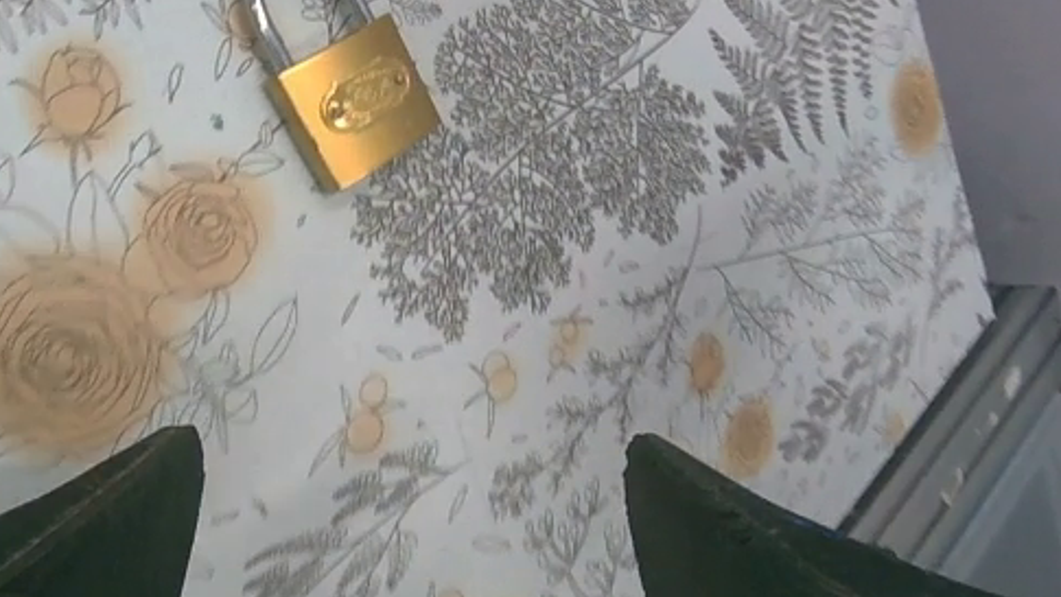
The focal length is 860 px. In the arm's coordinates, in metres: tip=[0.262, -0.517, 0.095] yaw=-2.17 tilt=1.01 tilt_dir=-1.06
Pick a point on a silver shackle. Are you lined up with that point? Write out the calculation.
Silver shackle: at (272, 51)
Going straight down, the gripper lands at: (240, 418)
Offset right in the picture ≈ 0.005 m
Offset up in the picture ≈ 0.088 m
Picture right, in the arm's axes = (cos(yaw), sin(yaw)) = (cos(-2.17), sin(-2.17)) = (-0.564, -0.826)
Picture up, in the arm's axes = (-sin(yaw), cos(yaw)) = (0.826, -0.564)
Move = offset right × picture right + offset up × picture up = 0.005 × (-0.564, -0.826) + 0.088 × (0.826, -0.564) = (0.070, -0.054) m
Target = tip + move = (0.262, -0.517) + (0.070, -0.054) = (0.332, -0.571) m
Length of the move = √(0.070² + (-0.054)²) = 0.088 m
Lined up (within 0.02 m)? 0.088 ≥ 0.02, so no
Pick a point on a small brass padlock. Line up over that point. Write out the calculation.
Small brass padlock: at (355, 101)
Going straight down, the gripper lands at: (240, 418)
Offset right in the picture ≈ 0.023 m
Offset up in the picture ≈ 0.076 m
Picture right, in the arm's axes = (cos(yaw), sin(yaw)) = (cos(-2.17), sin(-2.17)) = (-0.564, -0.826)
Picture up, in the arm's axes = (-sin(yaw), cos(yaw)) = (0.826, -0.564)
Move = offset right × picture right + offset up × picture up = 0.023 × (-0.564, -0.826) + 0.076 × (0.826, -0.564) = (0.050, -0.062) m
Target = tip + move = (0.262, -0.517) + (0.050, -0.062) = (0.312, -0.579) m
Length of the move = √(0.050² + (-0.062)²) = 0.080 m
Already lined up (within 0.02 m)? 0.080 ≥ 0.02, so no
